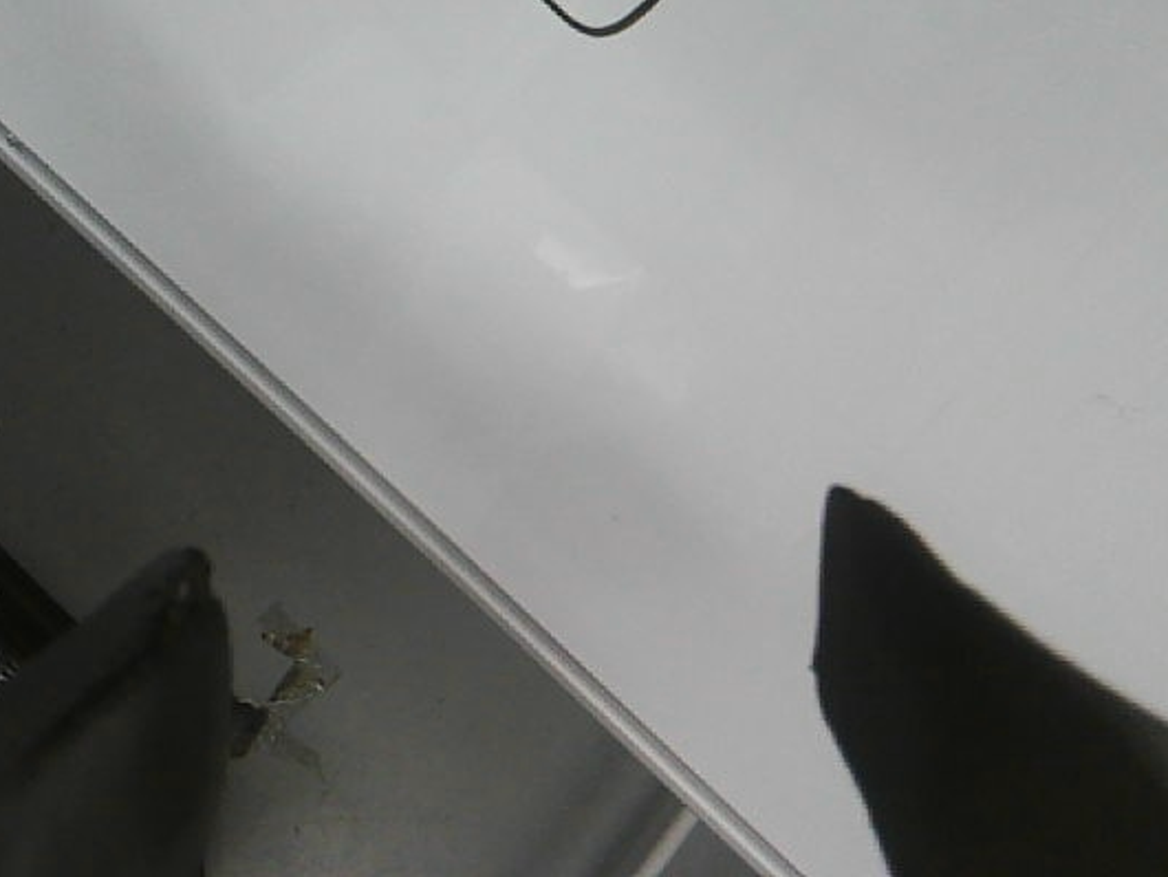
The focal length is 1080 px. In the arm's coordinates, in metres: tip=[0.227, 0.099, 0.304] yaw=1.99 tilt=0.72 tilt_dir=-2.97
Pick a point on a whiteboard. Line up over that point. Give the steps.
Whiteboard: pixel (860, 221)
Going straight down, the gripper lands at: (310, 700)
Error right in the image ≈ 0.137 m
Error up in the image ≈ 0.127 m
Image right, in the arm's axes = (cos(yaw), sin(yaw)) = (cos(1.99), sin(1.99)) = (-0.407, 0.913)
Image up, in the arm's axes = (-sin(yaw), cos(yaw)) = (-0.913, -0.407)
Move = error right × image right + error up × image up = 0.137 × (-0.407, 0.913) + 0.127 × (-0.913, -0.407) = (-0.172, 0.073) m
Target = tip + move = (0.227, 0.099) + (-0.172, 0.073) = (0.055, 0.172) m
Distance to move = √((-0.172)² + 0.073²) = 0.187 m
Already lined up (within 0.02 m)? 0.187 ≥ 0.02, so no
